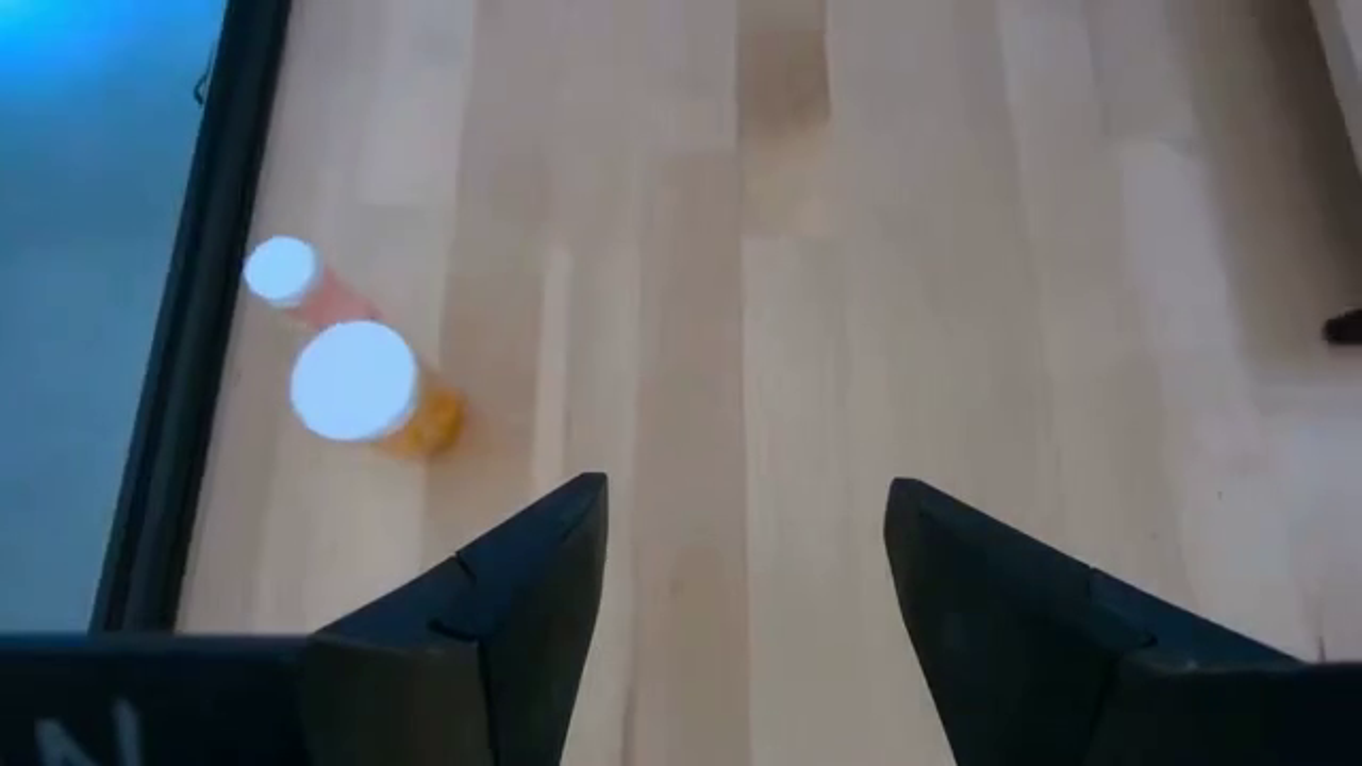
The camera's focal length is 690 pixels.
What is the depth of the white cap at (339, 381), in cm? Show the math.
Physical size ~ 4.5 cm
Edge pixels: (292, 381), (418, 381)
Size in pixels = 418 - 292 = 126 px
Distance from the camera = focal length * physical size / size in pixels = 690 * 4.5 / 126 = 24.6 cm
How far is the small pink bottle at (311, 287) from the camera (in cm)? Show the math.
Physical size ~ 2.3 cm
Edge pixels: (287, 313), (329, 270)
Size in pixels = sqrt((329 - 287)**2 + (313 - 270)**2) = 60 px
Distance from the camera = focal length * physical size / size in pixels = 690 * 2.3 / 60 = 26.4 cm
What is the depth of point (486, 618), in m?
0.06
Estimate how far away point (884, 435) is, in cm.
30.7
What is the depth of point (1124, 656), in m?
0.06
